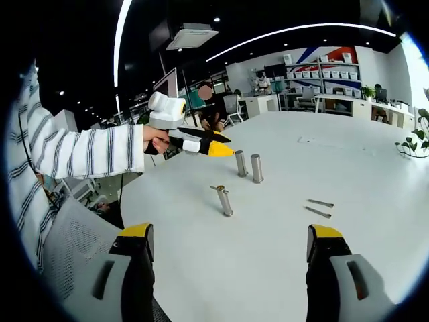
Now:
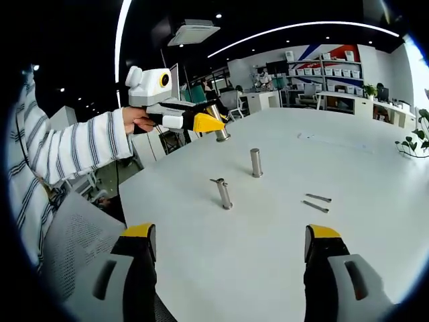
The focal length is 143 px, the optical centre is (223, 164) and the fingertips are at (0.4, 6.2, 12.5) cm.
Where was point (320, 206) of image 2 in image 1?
[323, 211]
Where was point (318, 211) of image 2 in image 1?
[320, 217]
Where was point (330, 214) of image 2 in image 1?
[332, 219]
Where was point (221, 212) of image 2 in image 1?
[222, 219]
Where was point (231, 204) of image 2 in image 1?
[232, 212]
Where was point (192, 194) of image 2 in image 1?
[192, 200]
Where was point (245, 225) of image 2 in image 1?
[247, 232]
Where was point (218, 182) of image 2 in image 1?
[218, 190]
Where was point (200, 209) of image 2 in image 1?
[201, 215]
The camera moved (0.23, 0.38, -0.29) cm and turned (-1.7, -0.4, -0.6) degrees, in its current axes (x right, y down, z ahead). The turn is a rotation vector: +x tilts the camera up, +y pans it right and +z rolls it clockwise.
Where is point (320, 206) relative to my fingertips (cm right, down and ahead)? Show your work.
Same point in image 1: (323, 211)
Lens distortion: too large to triangulate
Depth: about 20.0 cm
Right of the camera: about 17.1 cm
Down from the camera: about 7.4 cm
From the fingertips = (right, down, depth) - fingertips = (17.1, 7.4, 20.0) - (0.4, 6.2, 12.5) = (16.7, 1.2, 7.5) cm
Is that point where the fingertips would close? no
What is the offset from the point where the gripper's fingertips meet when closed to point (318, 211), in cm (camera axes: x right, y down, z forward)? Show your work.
Same point in image 1: (320, 217)
Lens distortion: too large to triangulate
Depth: about 19.2 cm
Right of the camera: about 16.0 cm
Down from the camera: about 8.1 cm
From the fingertips = (right, down, depth) - fingertips = (16.0, 8.1, 19.2) - (0.4, 6.2, 12.5) = (15.6, 1.9, 6.7) cm
Is that point where the fingertips would close? no
